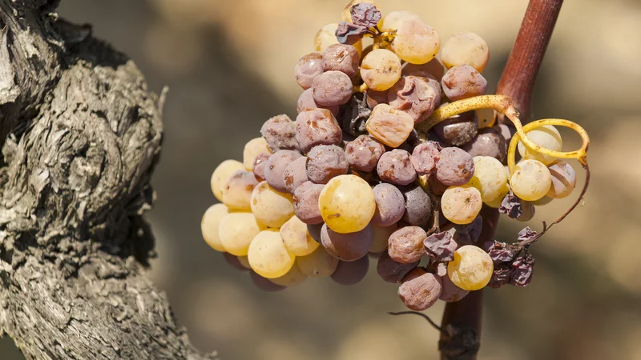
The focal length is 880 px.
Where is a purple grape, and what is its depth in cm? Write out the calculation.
Position in the image: (347, 243)
Opposite edges: (320, 242), (371, 243)
Span in pixels = √((371 - 320)² + (243 - 242)²) = 51 px
Physical span ≈ 1.4 cm
Distance = focal length · physical span / span in pixels = 880 · 1.4 / 51 = 24.2 cm
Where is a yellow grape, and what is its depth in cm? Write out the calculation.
Position in the image: (347, 204)
Opposite edges: (346, 233), (348, 175)
Span in pixels = √((348 - 346)² + (233 - 175)²) = 58 px
Physical span ≈ 1.5 cm
Distance = focal length · physical span / span in pixels = 880 · 1.5 / 58 = 22.8 cm
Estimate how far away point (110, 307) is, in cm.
27.9
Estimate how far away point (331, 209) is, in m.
0.23
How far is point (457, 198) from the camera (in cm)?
23.3
